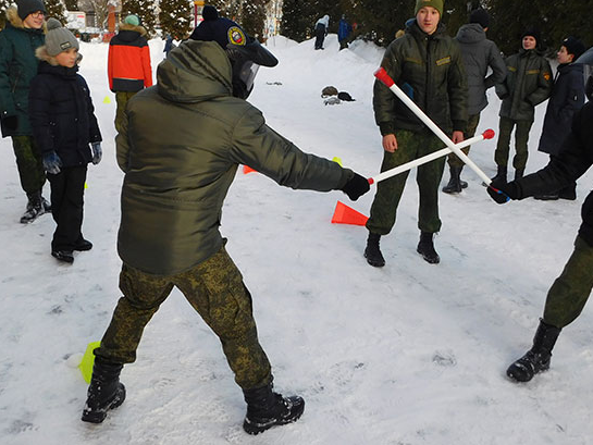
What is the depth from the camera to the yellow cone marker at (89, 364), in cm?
281.6
